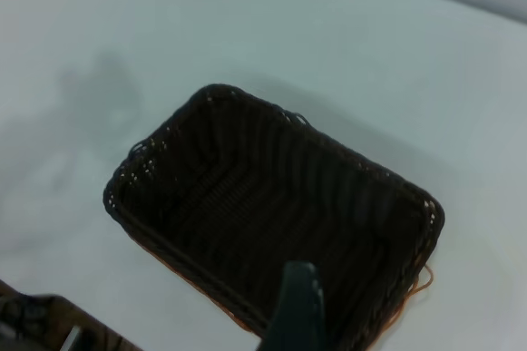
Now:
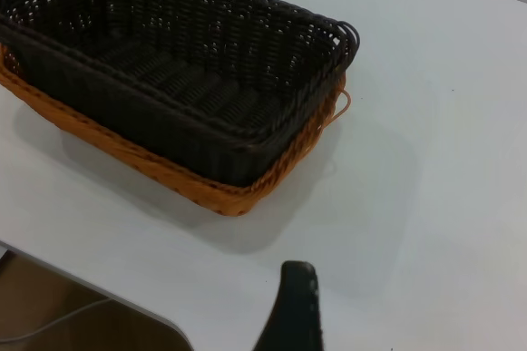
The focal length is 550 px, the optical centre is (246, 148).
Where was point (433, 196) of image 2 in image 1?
[522, 346]
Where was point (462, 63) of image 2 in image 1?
out of view
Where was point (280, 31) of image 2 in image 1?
[370, 190]
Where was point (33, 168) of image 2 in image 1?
[164, 295]
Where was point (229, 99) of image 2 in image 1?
[326, 231]
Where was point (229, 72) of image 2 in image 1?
[326, 202]
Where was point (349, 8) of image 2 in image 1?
[453, 113]
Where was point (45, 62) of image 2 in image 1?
[164, 252]
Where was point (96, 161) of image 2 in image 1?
hidden
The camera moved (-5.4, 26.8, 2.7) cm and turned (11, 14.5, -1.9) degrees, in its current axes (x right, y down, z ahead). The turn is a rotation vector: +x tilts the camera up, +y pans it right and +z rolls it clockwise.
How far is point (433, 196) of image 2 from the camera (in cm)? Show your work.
In image 1: (522, 346)
Lens distortion: small
With the camera's turn undone = (522, 346) rotated by (-11, -14.5, 1.9) degrees = (372, 458)
Parallax in y = 458 - 196 = 262 px
Pixels from centre = 458 - 148 = 310 px
Depth = (focal length * move down - pixels from centre * move ahead) / parallax = (550 * 26.8 - 310 * 2.7) / 262 = (14740 - 837) / 262 = 13903 / 262 = 53.1 cm
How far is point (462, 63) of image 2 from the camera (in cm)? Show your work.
In image 1: out of view, so can't triangulate
Depth by eye ~ 63.0 cm
